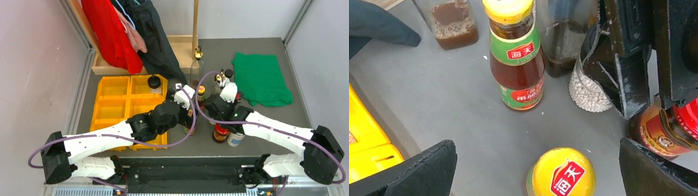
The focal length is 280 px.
**Question:** Do we move right or left to line up with the yellow-capped sauce bottle located at (561, 180)?
(A) left
(B) right
**Answer:** B

